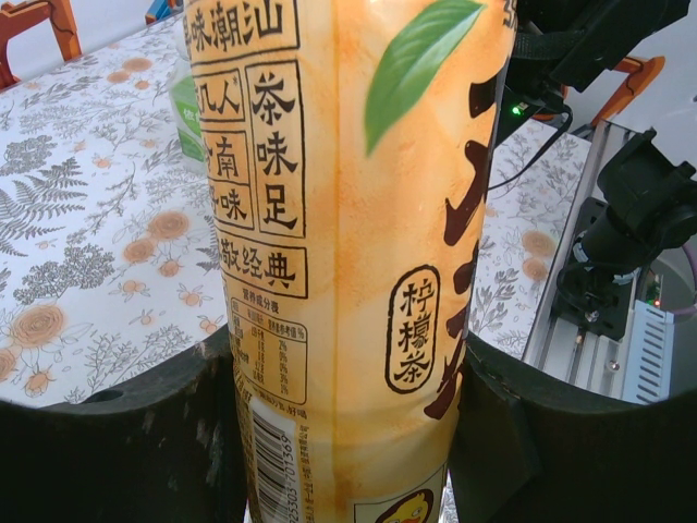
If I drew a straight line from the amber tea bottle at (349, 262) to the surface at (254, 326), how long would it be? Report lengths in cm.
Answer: Somewhere around 2.4 centimeters.
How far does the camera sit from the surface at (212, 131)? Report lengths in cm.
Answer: Its depth is about 7.1 centimeters.
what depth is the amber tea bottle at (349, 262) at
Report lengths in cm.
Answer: It's about 6.7 centimeters away.
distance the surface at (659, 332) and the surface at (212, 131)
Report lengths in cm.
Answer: About 50.7 centimeters, straight-line.
